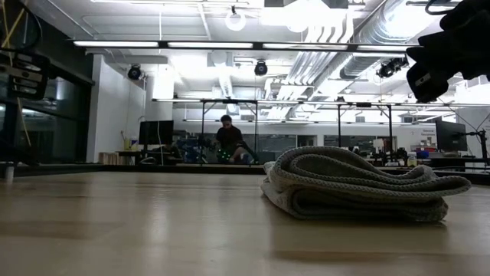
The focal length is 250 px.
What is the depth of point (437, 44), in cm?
31.7
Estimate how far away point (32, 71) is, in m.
0.308
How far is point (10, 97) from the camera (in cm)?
28.9
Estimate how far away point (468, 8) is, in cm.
35.2
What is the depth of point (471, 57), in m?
0.315
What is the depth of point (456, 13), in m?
0.367
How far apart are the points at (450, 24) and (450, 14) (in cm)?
1.4
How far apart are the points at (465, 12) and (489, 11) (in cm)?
2.6
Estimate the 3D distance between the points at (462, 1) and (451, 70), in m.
0.101
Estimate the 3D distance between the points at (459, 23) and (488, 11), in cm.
3.3
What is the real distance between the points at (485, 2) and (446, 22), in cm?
4.7
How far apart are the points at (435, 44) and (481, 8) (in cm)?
10.6
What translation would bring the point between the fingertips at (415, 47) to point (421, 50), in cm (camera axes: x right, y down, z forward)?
1.7, 0.1, 1.2
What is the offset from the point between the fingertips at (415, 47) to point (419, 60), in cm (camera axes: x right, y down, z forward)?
1.2, 1.4, 1.0
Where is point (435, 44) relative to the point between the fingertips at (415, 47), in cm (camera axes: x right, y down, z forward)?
1.5, 0.3, -1.6
